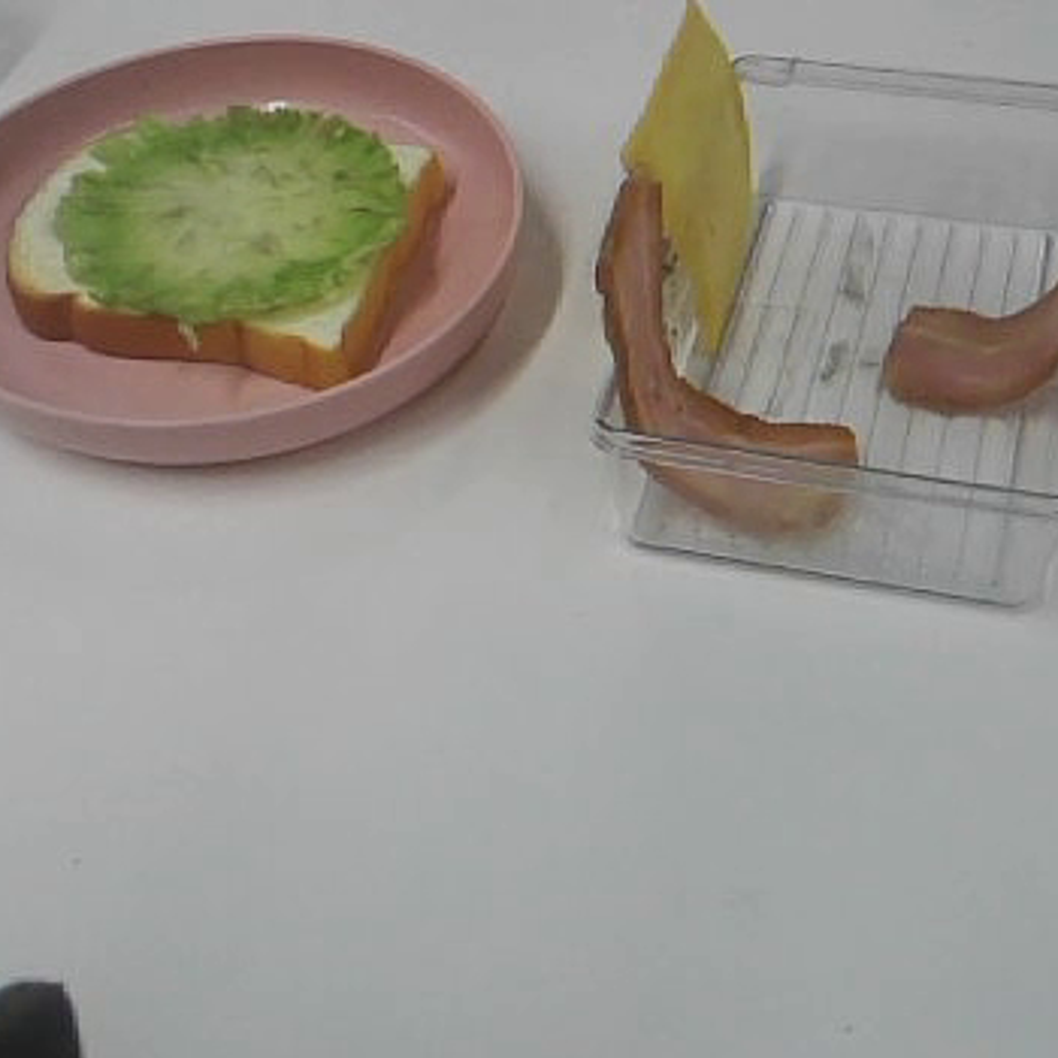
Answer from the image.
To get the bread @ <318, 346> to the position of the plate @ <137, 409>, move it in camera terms 5.9 cm left, 1.7 cm down and 1.2 cm forward.
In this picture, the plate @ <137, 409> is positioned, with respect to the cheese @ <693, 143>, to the left.
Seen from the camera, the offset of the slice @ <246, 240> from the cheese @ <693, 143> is 14.0 cm left, 2.2 cm down and 2.5 cm forward.
